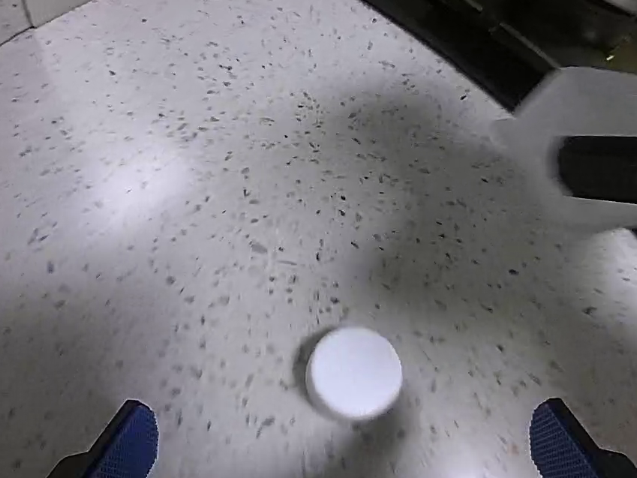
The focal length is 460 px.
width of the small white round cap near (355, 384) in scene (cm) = 3.3
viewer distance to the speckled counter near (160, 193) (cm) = 18.0
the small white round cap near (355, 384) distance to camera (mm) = 150
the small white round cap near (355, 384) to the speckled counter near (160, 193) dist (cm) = 11.1
